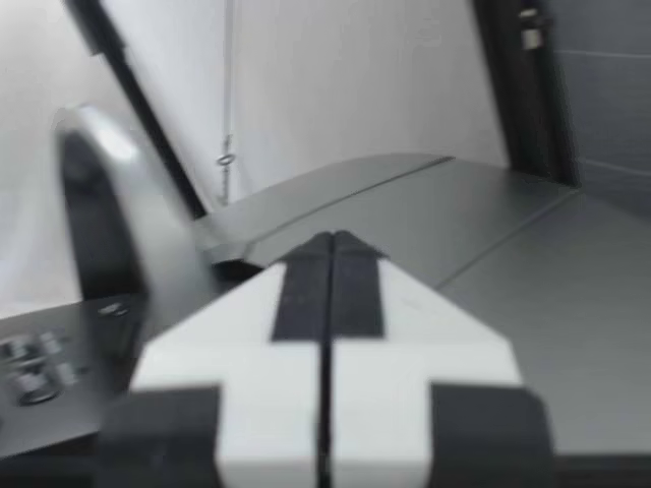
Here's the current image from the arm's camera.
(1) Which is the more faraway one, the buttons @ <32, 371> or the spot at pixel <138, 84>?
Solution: the spot at pixel <138, 84>
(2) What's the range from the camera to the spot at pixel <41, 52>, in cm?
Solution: 67.1 cm
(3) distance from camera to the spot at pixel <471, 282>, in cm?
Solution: 20.3 cm
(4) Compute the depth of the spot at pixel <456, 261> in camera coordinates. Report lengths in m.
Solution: 0.214 m
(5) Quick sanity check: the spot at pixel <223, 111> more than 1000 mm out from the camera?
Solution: no
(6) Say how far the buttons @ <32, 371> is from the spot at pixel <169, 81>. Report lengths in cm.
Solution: 50.6 cm
